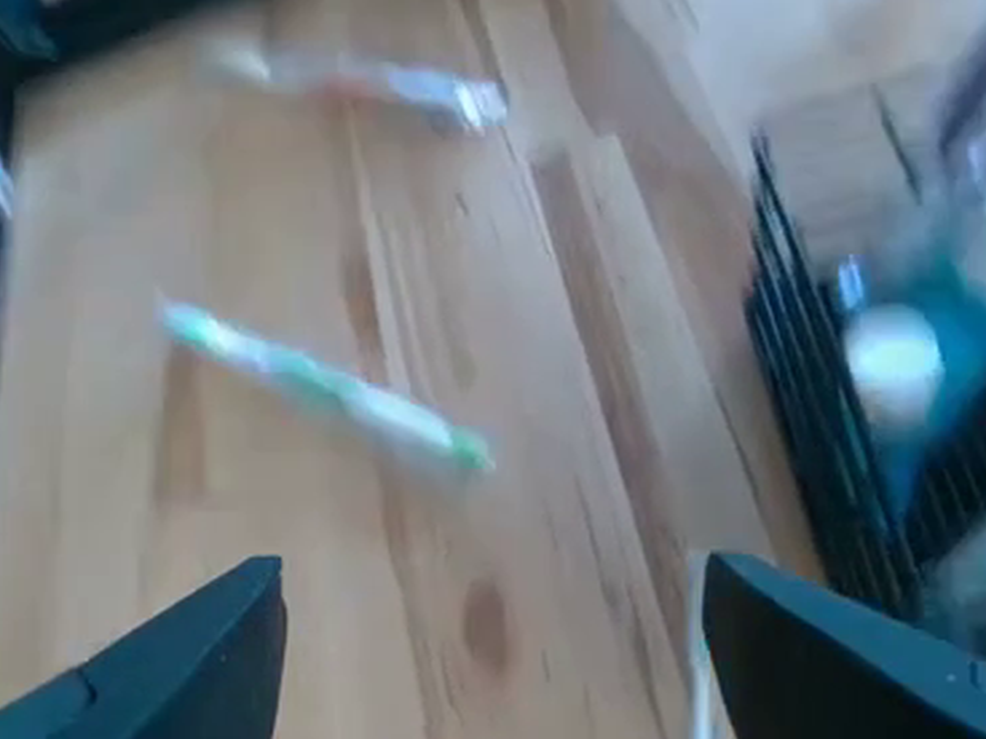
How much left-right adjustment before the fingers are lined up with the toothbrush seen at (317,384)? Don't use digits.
Six centimetres to the left
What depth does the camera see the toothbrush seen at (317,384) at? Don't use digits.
Forty centimetres
